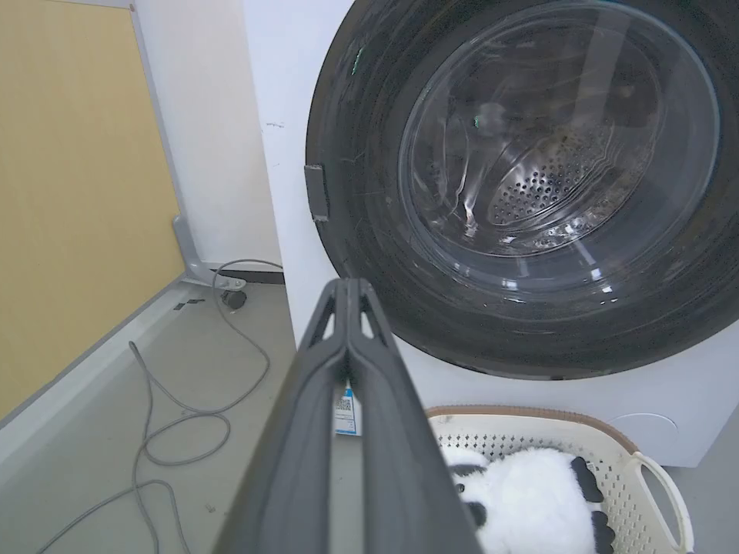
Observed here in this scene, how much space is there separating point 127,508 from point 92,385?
362mm

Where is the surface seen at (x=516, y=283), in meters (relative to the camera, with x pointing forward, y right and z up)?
(0.477, 0.184, -0.008)

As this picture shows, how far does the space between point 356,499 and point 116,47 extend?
102.6cm

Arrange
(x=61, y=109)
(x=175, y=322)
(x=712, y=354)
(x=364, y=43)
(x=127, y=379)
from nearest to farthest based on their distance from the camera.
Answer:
(x=364, y=43), (x=712, y=354), (x=61, y=109), (x=127, y=379), (x=175, y=322)

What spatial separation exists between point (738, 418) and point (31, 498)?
123.8 centimetres

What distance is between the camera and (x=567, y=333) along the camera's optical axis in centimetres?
44.2

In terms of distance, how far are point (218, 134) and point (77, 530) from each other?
862mm

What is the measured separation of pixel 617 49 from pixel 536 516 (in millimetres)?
502

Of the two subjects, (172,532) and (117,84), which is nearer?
(172,532)

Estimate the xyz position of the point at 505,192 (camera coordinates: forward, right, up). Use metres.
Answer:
(0.455, 0.163, 0.102)

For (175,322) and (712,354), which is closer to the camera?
(712,354)

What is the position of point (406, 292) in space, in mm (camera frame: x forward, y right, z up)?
(451, 43, -19)

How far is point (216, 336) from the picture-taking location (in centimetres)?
97.4

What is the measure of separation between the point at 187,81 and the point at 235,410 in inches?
30.84

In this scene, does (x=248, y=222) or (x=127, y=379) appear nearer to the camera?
(x=127, y=379)

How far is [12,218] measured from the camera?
62.4 centimetres

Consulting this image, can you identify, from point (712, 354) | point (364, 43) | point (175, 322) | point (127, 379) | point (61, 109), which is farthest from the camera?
point (175, 322)

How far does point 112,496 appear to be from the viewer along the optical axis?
0.604 metres

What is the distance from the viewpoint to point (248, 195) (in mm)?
1026

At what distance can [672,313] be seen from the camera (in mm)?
403

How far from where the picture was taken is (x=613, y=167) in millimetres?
424

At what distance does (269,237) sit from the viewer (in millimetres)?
1084

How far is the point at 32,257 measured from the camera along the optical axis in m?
0.670
